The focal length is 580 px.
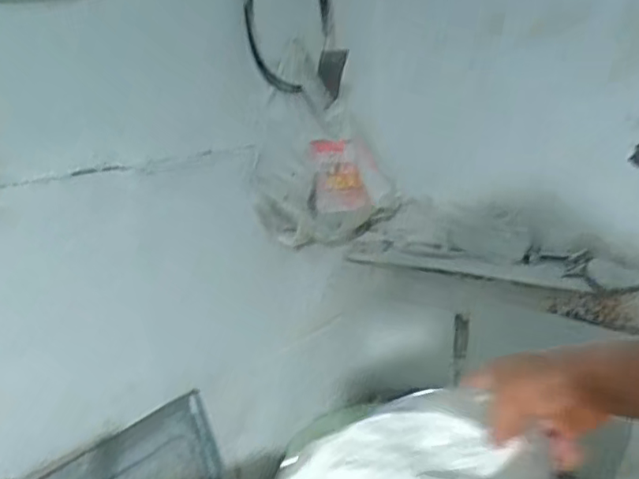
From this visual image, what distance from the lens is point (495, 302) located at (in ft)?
4.09

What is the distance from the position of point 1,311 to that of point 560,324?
3.390 ft

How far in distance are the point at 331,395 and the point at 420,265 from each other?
37.6 centimetres

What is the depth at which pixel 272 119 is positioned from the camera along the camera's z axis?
1079mm

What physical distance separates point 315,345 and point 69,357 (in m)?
0.59

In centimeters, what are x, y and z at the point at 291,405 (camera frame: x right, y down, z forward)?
(-6.3, 37.6, 132.3)

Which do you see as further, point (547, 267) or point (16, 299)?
point (547, 267)

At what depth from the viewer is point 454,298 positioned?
1307 mm

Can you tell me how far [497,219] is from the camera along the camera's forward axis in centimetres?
128.5

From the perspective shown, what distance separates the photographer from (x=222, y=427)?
46.42 inches

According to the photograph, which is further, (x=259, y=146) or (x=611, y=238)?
(x=611, y=238)

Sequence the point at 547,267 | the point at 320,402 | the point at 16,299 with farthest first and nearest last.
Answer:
the point at 320,402, the point at 547,267, the point at 16,299

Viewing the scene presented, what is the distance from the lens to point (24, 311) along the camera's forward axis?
31.26 inches

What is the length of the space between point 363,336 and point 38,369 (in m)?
0.74

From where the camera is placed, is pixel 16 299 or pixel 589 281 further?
pixel 589 281

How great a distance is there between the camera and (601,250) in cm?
122.5

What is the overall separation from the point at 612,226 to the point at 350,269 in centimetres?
56.2

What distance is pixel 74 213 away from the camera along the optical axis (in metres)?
0.84

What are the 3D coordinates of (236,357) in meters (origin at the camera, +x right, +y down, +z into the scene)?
(-0.168, 0.238, 1.176)

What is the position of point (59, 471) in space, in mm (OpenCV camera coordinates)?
(-370, 331, 831)

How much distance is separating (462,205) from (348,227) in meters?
0.36

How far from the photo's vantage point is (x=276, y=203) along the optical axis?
1109 millimetres

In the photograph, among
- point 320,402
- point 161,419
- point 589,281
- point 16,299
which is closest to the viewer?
point 16,299
